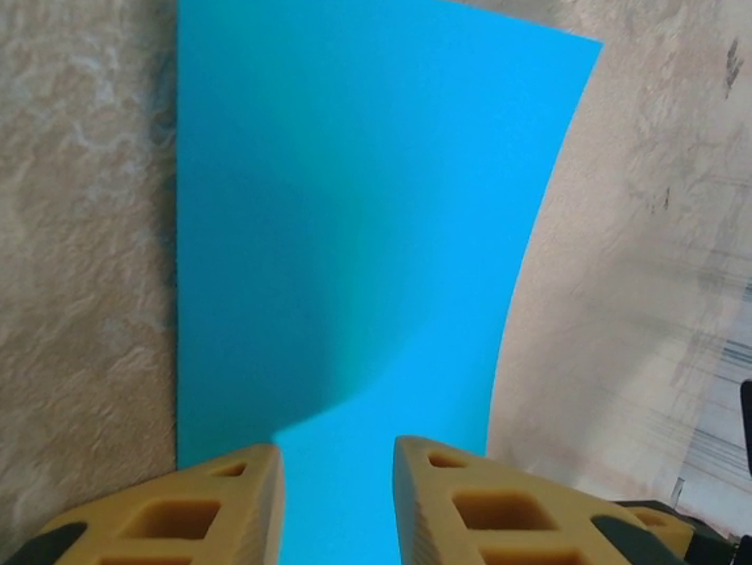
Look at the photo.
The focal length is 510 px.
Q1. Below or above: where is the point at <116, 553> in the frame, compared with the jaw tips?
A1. Below.

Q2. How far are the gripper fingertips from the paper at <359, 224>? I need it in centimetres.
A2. 4.3cm.

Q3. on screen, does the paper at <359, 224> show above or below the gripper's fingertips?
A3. Above.

